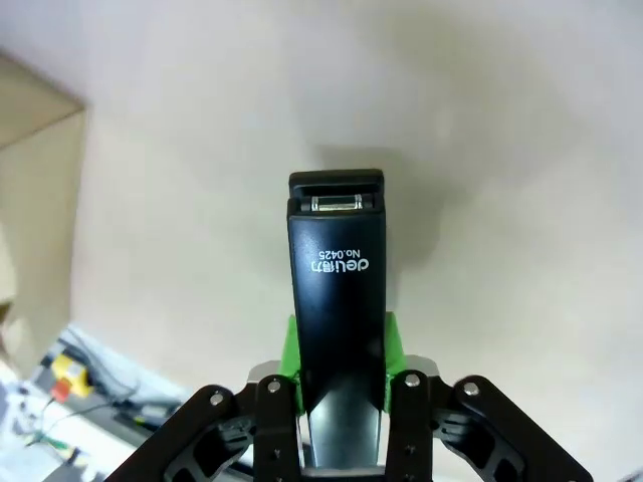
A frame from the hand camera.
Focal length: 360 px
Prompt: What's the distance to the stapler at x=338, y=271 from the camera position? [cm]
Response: 10.8 cm.

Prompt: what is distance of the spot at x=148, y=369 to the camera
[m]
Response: 0.297 m.

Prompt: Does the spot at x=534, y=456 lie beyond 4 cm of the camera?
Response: Yes.

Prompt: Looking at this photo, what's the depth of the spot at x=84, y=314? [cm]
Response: 27.3 cm.

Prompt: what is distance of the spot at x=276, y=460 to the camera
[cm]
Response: 8.3 cm.

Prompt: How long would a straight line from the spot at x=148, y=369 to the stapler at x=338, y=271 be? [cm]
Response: 27.1 cm.

